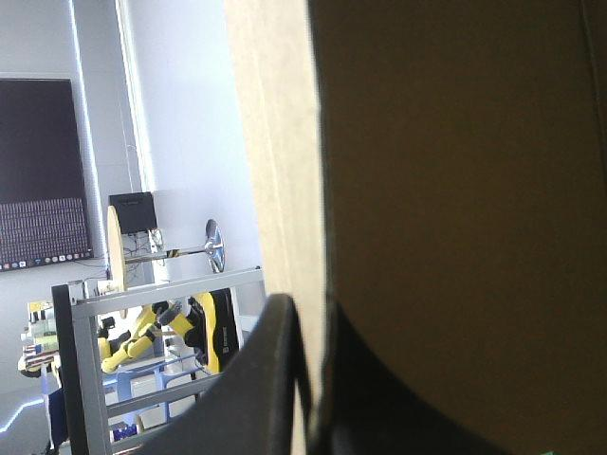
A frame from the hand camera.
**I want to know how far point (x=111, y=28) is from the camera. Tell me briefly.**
Around 12.5 feet.

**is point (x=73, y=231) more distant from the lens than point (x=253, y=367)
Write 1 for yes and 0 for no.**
1

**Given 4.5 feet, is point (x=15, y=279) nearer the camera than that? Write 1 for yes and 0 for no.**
0

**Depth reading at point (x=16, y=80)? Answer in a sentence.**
The camera is 11.5 feet from point (x=16, y=80).

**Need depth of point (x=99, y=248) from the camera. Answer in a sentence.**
That's 12.0 feet.

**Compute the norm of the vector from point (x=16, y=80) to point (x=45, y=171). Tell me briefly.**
Around 2.3 feet.

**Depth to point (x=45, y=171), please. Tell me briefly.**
Estimated at 11.6 feet.

